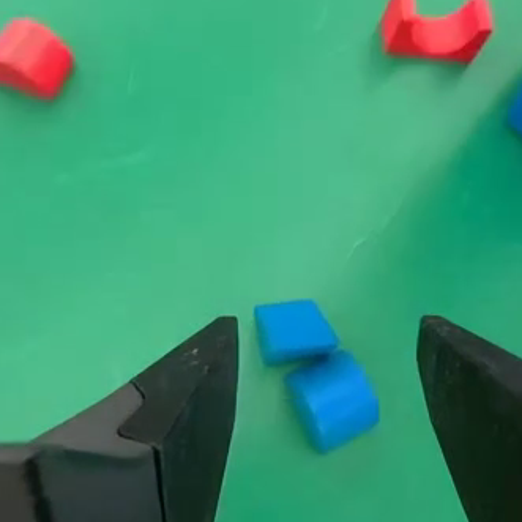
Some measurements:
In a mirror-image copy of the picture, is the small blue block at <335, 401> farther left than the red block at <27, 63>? yes
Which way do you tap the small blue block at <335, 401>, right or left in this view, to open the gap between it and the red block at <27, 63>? right
